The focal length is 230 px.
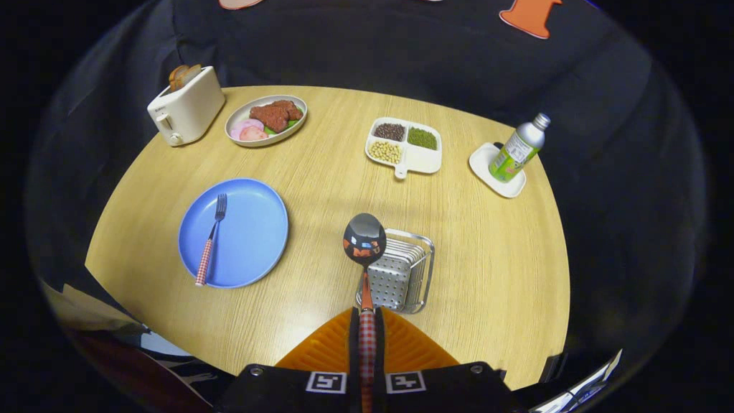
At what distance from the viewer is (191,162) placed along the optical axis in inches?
16.22

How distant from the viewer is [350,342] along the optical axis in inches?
3.68

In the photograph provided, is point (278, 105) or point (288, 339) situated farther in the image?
point (278, 105)

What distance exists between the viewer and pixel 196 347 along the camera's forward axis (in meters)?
0.220

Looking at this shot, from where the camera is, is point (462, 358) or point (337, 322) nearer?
point (337, 322)

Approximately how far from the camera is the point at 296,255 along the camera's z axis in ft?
1.082

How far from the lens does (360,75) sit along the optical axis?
0.626 metres

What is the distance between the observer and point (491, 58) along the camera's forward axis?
1.486ft

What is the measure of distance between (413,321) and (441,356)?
0.769 ft

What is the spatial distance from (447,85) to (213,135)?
66.1cm

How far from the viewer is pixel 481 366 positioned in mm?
60

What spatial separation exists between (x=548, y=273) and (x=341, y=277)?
1.250 ft

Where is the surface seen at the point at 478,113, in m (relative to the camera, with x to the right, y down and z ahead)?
(0.358, -0.346, 0.646)

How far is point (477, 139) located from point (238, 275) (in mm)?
587

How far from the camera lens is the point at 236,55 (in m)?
0.588

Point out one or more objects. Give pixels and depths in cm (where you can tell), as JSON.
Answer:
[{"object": "wire cutlery holder", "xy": [400, 270]}, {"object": "spoon", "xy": [364, 241]}, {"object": "plate", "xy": [254, 233], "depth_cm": 33.6}, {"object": "fork", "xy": [209, 244], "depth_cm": 29.3}]

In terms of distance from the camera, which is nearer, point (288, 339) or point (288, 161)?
point (288, 339)

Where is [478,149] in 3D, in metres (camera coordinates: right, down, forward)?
(0.251, -0.150, 0.473)
